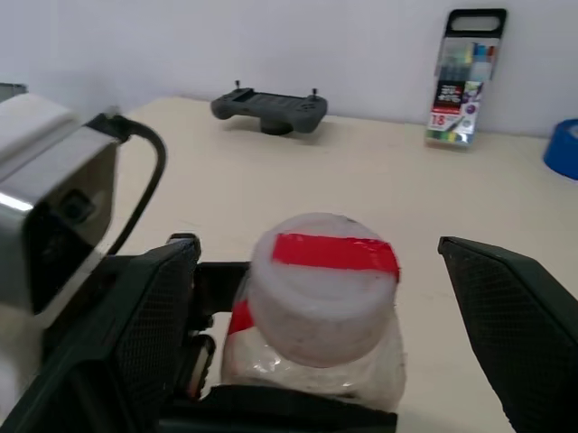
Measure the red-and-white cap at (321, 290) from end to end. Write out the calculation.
Actual size ≈ 4.2 cm
Endpoints: (308, 364), (335, 215)
Size in the image = √((335 - 308)² + (364 - 215)²) = 151 px
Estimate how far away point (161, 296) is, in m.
0.076
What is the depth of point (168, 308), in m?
0.079
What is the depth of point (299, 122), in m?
0.565
